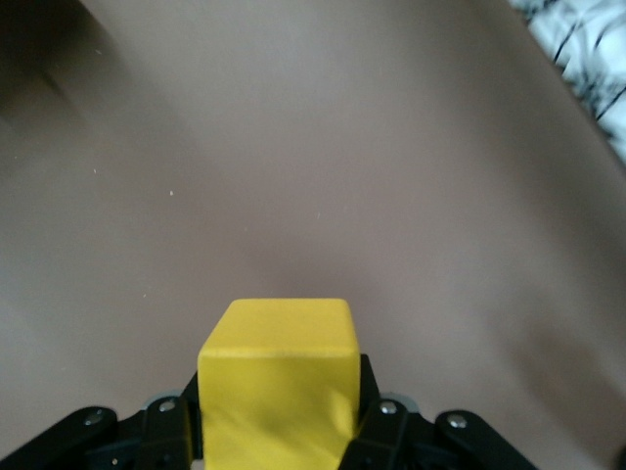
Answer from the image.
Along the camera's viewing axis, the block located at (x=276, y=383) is 11 cm out.
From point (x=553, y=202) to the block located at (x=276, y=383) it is 48 cm.
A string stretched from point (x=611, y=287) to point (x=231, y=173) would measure 51 cm.
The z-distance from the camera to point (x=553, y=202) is 47 cm.
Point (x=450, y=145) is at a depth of 46 cm.
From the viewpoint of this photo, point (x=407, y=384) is 52 cm away.
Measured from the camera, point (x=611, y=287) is 49 cm away.
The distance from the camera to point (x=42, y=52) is 46 cm.
